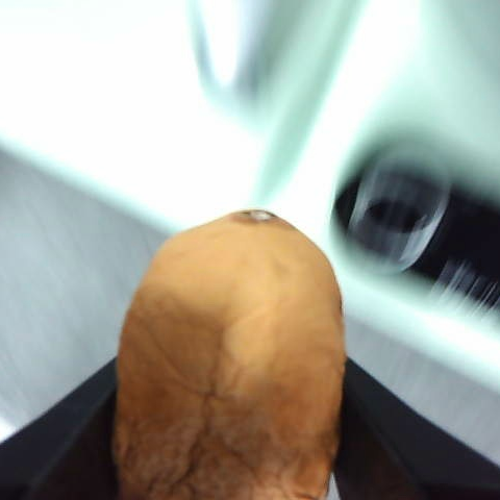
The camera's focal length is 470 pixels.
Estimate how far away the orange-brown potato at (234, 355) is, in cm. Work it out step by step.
Actual size ≈ 4.4 cm
Endpoints: (119, 355), (345, 355)
Size in pixels = 345 − 119 = 226 px
Depth = focal length × actual size / size in pixels = 470 × 4.4 / 226 = 9.2 cm
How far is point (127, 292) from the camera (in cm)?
31.8
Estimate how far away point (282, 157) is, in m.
0.220
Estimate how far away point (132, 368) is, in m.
0.092
